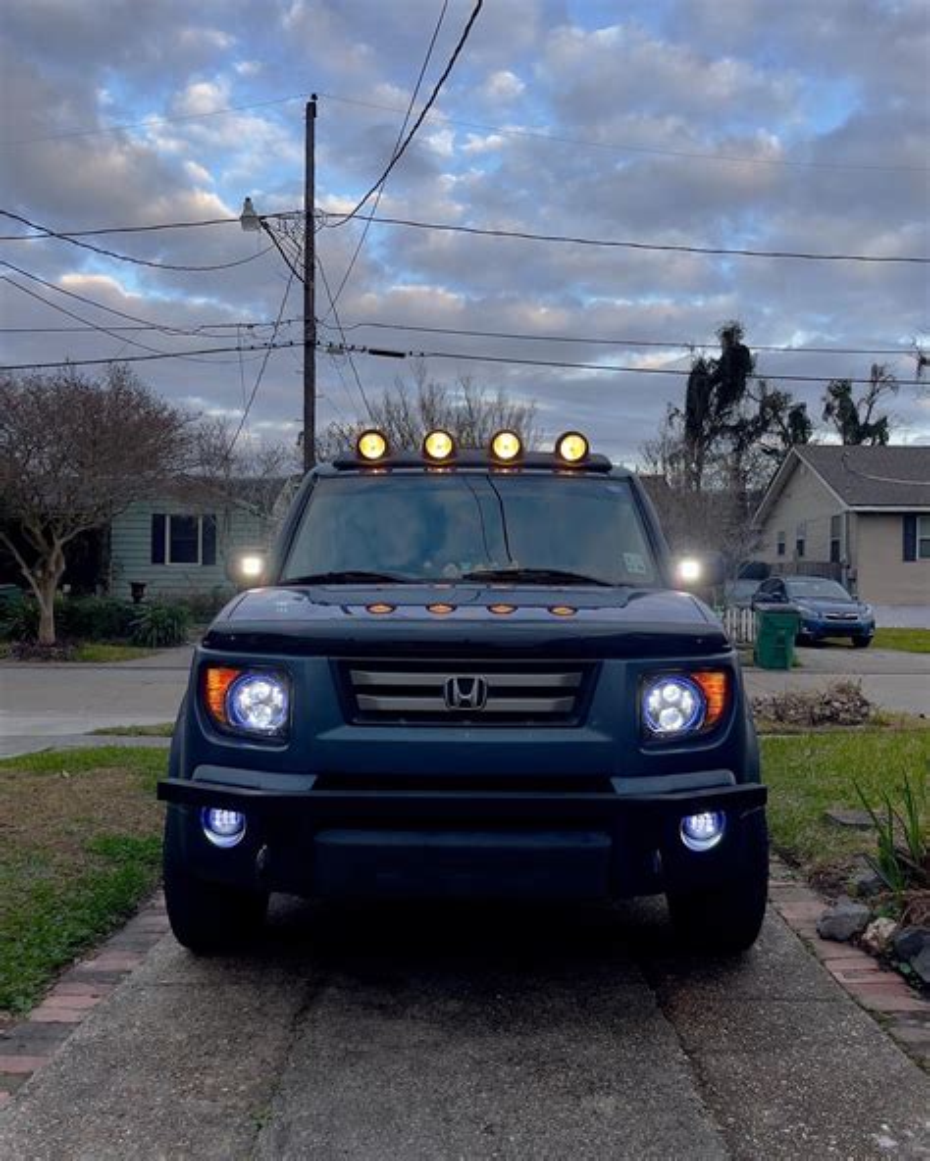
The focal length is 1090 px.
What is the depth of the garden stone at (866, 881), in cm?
484.4
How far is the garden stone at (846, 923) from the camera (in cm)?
444.5
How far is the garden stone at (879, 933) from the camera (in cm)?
427.7
